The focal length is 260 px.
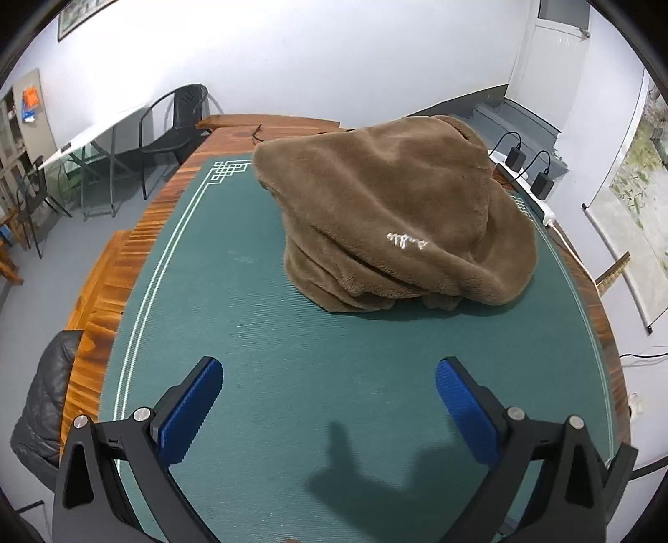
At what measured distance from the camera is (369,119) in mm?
1587

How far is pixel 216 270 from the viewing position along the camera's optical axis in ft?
0.974

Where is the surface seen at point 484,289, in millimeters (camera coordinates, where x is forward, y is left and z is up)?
(257, -179, -5)

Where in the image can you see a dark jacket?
[42,401]

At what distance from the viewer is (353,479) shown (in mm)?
166

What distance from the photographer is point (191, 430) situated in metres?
0.068

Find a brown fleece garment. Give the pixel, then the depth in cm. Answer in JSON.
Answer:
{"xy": [397, 217], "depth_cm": 26.0}

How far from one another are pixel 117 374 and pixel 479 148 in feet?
1.672

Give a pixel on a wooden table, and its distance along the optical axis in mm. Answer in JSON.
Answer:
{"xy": [121, 276], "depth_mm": 290}

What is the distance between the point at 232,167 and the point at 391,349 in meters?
0.457

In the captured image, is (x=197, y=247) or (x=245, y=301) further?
(x=197, y=247)

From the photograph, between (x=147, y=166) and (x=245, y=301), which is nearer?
(x=245, y=301)

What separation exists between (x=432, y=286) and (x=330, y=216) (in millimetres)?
125

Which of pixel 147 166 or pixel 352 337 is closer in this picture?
pixel 352 337

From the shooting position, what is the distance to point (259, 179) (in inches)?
9.84

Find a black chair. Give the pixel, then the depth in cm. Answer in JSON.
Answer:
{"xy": [180, 121], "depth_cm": 139.2}

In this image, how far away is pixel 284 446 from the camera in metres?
0.183

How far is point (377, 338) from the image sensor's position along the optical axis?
249 millimetres

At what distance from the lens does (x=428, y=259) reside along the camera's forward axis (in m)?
0.235

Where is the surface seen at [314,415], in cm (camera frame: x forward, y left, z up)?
(20.2, 1.3, -11.2)

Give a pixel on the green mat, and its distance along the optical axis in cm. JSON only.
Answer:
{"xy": [259, 334], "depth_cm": 24.8}

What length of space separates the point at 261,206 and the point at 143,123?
2061mm
